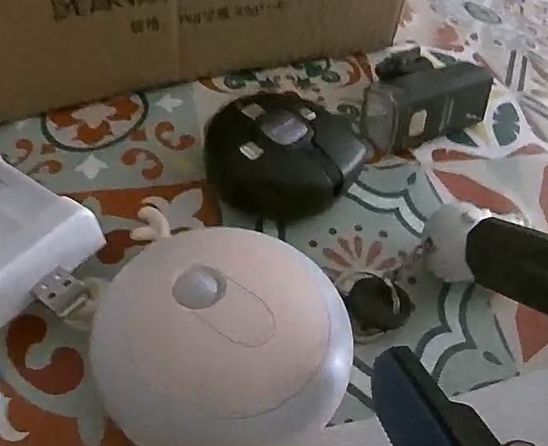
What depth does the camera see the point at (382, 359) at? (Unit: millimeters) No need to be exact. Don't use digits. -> one hundred thirteen millimetres
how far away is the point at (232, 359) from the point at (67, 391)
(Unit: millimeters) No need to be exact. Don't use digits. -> fifty-five millimetres
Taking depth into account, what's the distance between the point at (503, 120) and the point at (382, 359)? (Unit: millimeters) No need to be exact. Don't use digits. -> one hundred eighty-four millimetres
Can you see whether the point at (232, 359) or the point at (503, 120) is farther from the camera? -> the point at (503, 120)
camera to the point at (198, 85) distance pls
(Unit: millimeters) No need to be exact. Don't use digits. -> two hundred twenty-nine millimetres
